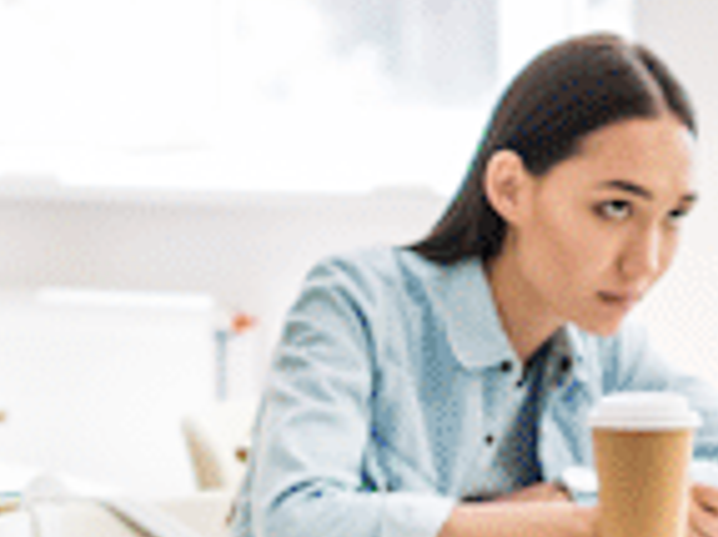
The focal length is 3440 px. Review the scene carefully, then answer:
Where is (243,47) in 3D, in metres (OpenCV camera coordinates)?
(-0.23, -0.44, 6.91)

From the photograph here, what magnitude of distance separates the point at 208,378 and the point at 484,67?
0.79 metres

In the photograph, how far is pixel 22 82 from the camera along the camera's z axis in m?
7.26

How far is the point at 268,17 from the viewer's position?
6866mm

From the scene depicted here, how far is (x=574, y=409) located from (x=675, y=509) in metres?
0.49

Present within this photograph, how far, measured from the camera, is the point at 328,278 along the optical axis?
310 cm

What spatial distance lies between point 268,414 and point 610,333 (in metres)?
0.35

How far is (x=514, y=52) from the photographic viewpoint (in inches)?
256

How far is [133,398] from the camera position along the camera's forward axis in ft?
21.3

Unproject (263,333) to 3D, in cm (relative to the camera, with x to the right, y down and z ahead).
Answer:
(-18, 12, 650)

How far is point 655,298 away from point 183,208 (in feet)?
5.27

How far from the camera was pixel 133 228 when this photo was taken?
6764mm

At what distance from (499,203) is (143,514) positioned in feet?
1.44

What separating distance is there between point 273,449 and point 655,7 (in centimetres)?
240

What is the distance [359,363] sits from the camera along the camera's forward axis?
3.06m

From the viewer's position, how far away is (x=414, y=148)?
6.57m

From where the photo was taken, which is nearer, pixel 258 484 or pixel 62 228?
pixel 258 484

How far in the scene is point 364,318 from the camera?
3091mm

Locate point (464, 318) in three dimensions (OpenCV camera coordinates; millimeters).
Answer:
(96, 45, 3129)
